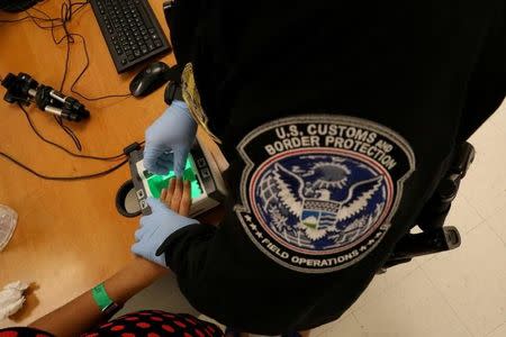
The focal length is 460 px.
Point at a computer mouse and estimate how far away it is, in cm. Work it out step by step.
Location: (150, 79)
Edges: (132, 92), (168, 65)
Span in the image = √((168 − 132)² + (92 − 65)²) = 45 px
Physical span ≈ 9.9 cm
Distance = focal length × physical span / span in the image = 460 × 9.9 / 45 = 101.2 cm
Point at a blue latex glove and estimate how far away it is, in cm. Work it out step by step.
Location: (170, 140)
Edges: (157, 173), (183, 102)
Span in the image = √((183 − 157)² + (173 − 102)²) = 76 px
Physical span ≈ 15.1 cm
Distance = focal length × physical span / span in the image = 460 × 15.1 / 76 = 91.4 cm
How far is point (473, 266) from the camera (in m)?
1.27
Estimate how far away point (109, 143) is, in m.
1.01
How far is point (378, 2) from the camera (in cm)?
46.6
